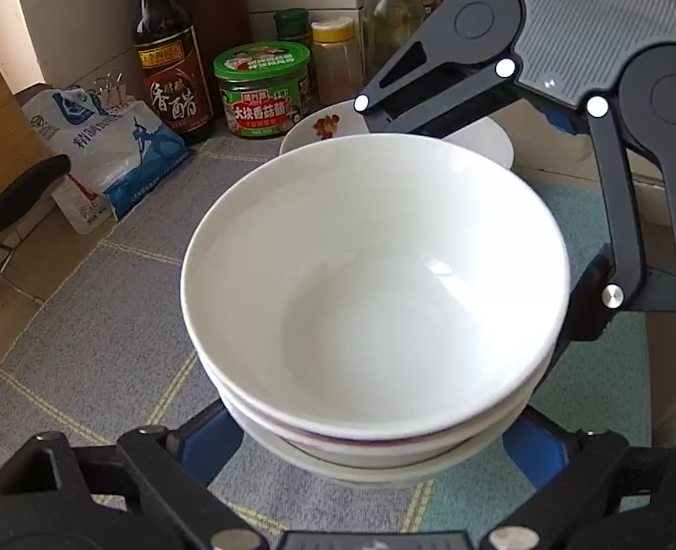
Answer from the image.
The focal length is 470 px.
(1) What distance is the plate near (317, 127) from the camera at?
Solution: 40.4 cm.
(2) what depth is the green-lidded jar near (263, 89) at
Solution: 44.9 cm.
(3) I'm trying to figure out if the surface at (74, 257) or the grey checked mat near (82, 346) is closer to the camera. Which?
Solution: The grey checked mat near (82, 346).
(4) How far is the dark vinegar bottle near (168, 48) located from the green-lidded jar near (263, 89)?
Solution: 11.1 cm.
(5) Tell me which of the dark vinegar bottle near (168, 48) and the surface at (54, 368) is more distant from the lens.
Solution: The dark vinegar bottle near (168, 48).
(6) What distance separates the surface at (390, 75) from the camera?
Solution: 18.9 cm.
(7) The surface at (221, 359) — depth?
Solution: 11.6 cm.
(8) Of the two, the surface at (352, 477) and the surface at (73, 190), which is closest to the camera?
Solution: The surface at (352, 477).
